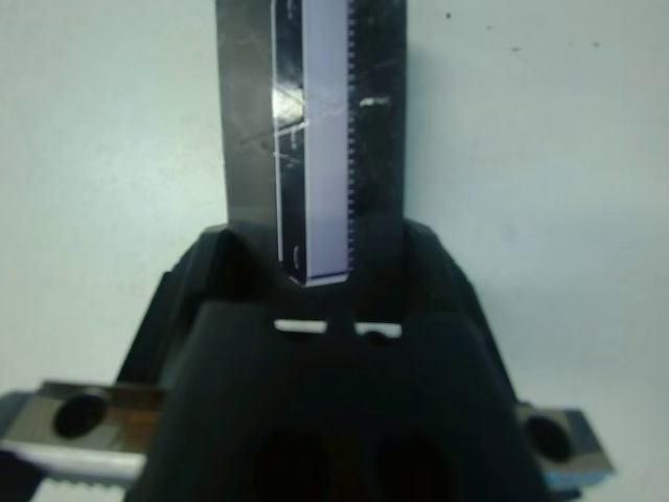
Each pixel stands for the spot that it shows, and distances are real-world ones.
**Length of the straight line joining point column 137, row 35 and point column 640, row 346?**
I get 25 centimeters.

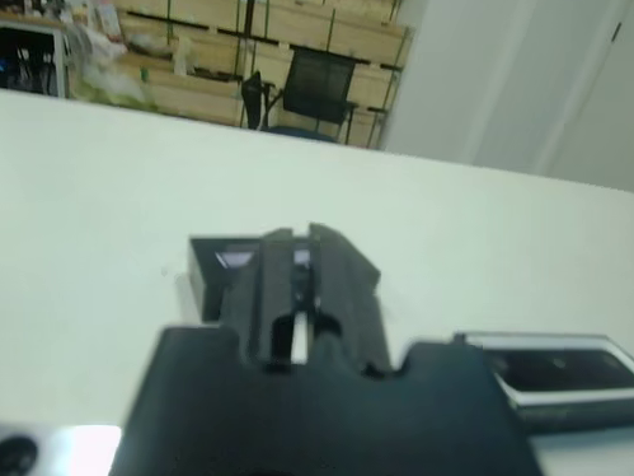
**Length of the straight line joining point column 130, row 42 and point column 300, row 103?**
I get 127 centimeters.

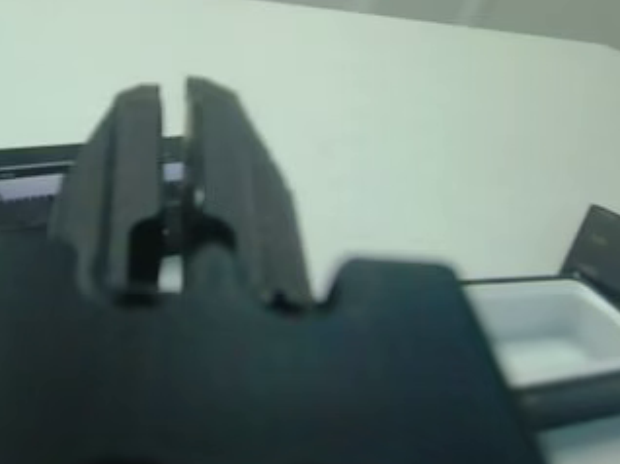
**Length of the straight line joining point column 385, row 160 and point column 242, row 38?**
I get 23 centimeters.

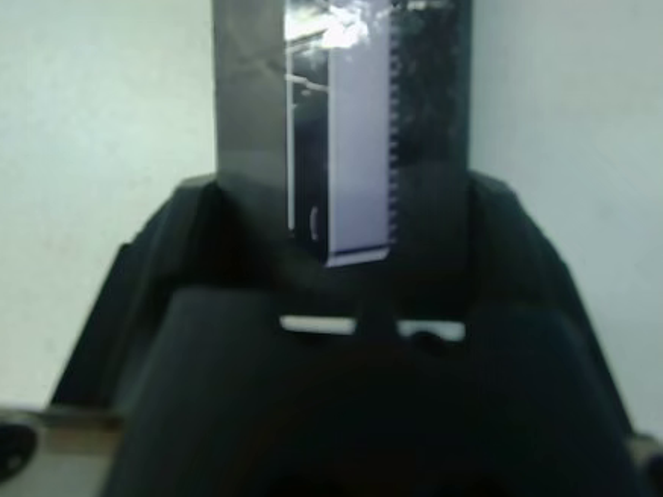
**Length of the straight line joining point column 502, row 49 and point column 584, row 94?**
I get 3 centimeters.

